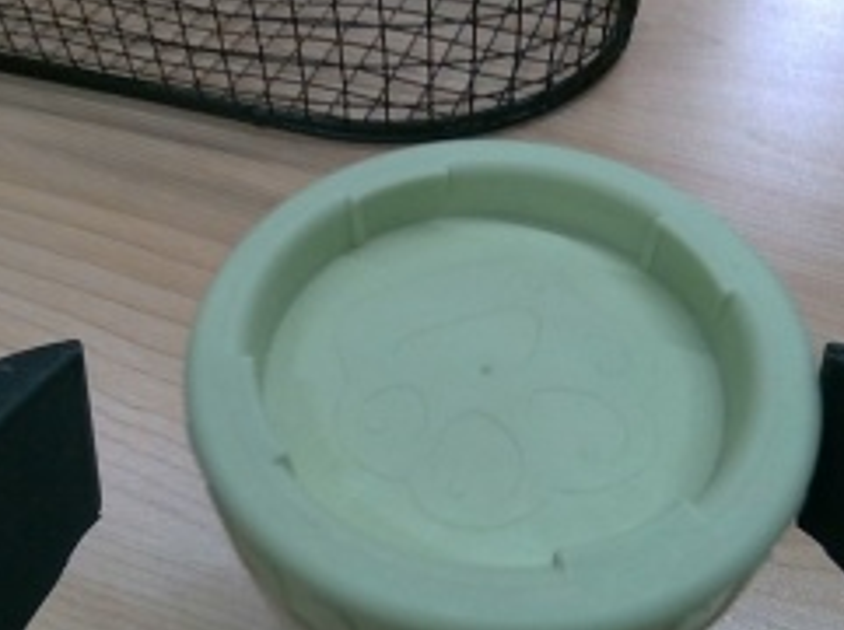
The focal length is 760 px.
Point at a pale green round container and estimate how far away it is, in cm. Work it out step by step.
Location: (506, 414)
Edges: (272, 601), (724, 224)
Apparent size = √((724 - 272)² + (601 - 224)²) = 589 px
Actual size ≈ 7.8 cm
Depth = focal length × actual size / apparent size = 760 × 7.8 / 589 = 10.1 cm
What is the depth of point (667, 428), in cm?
9.7
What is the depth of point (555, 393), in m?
0.10
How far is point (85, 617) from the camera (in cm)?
15.0
